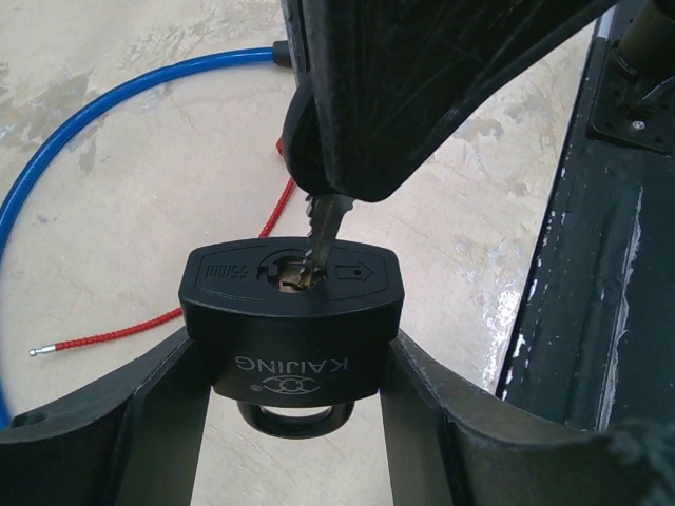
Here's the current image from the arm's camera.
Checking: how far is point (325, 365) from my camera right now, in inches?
Looks like 4.7 in.
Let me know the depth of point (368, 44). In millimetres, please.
It's about 61 mm away.
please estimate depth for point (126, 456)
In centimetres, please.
Roughly 7.5 cm.
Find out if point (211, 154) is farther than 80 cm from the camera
no
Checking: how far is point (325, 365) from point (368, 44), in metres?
About 0.081 m.
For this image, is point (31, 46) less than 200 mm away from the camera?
no
